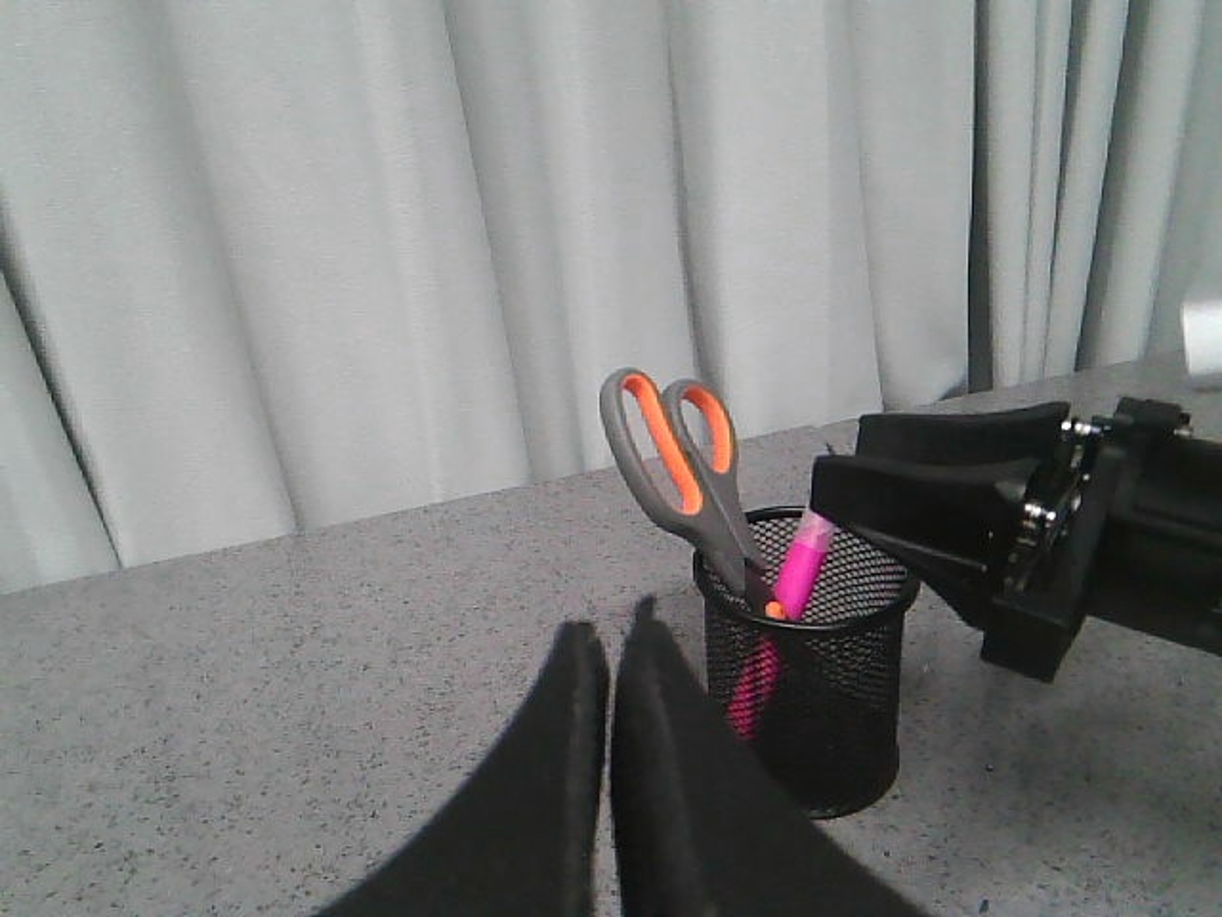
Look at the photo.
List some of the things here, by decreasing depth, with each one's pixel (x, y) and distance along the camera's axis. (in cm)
1. white curtain: [270, 268]; 58.6 cm
2. scissors with orange-grey handle: [705, 511]; 38.6 cm
3. black mesh pen holder: [814, 696]; 36.8 cm

